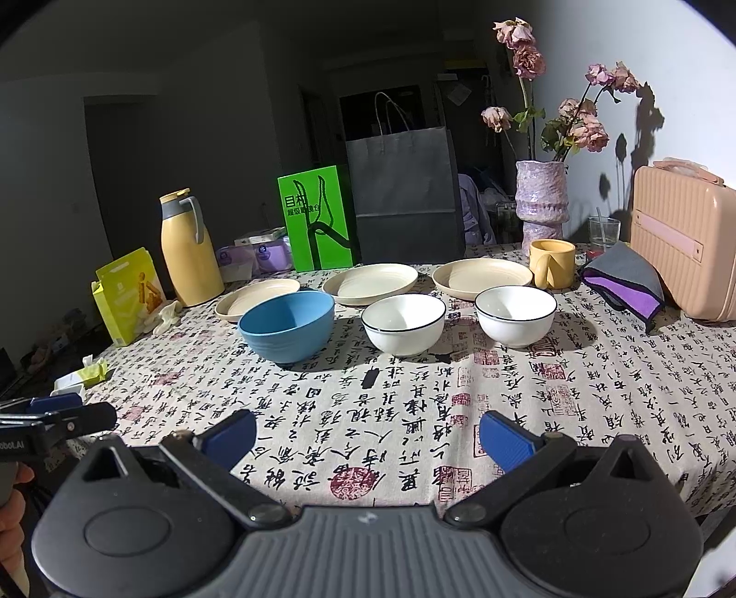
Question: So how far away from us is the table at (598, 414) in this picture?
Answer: Approx. 0.310 metres.

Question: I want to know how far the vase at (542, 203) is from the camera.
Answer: Approx. 0.693 metres.

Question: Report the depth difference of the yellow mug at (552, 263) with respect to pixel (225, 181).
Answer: Approx. -2.343 metres.

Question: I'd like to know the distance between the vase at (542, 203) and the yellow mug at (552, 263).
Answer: Approx. 0.215 metres.

